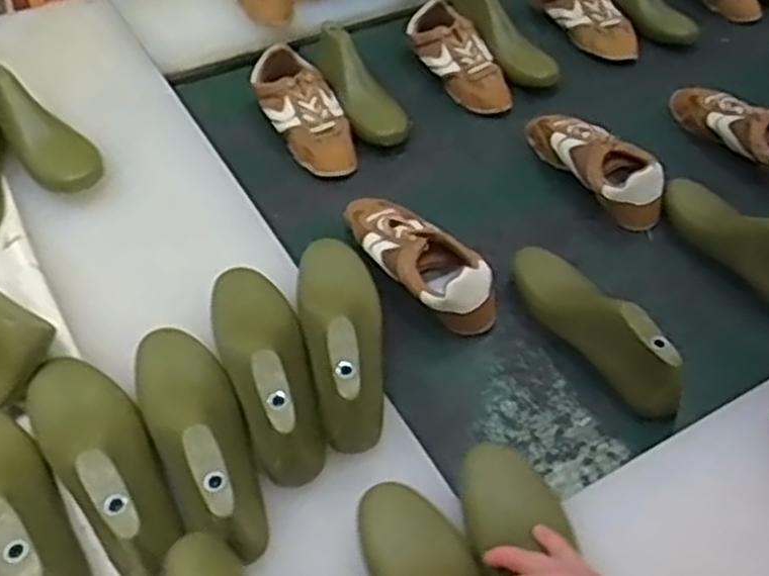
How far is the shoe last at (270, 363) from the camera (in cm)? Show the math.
Opposite edges: (238, 267), (300, 485)
True size across the line of sight: about 20.5 cm
Size in the image = sqrt((300 - 238)^2 + (485 - 267)^2) = 227 px
Focal length: about 800 px
Depth = focal length * true size / size in the image = 800 * 20.5 / 227 = 72.2 cm
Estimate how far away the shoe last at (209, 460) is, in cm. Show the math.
Opposite edges: (158, 328), (250, 563)
True size across the line of sight: about 21.3 cm
Size in the image = sqrt((250 - 158)^2 + (563 - 328)^2) = 252 px
Depth = focal length * true size / size in the image = 800 * 21.3 / 252 = 67.6 cm
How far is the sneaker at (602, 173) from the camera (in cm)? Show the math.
Opposite edges: (534, 118), (658, 221)
True size across the line of sight: about 21.3 cm
Size in the image = sqrt((658 - 534)^2 + (221 - 118)^2) = 161 px
Depth = focal length * true size / size in the image = 800 * 21.3 / 161 = 105.8 cm
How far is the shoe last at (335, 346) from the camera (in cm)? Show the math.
Opposite edges: (322, 238), (371, 448)
True size across the line of sight: about 20.4 cm
Size in the image = sqrt((371 - 322)^2 + (448 - 238)^2) = 216 px
Depth = focal length * true size / size in the image = 800 * 20.4 / 216 = 75.6 cm
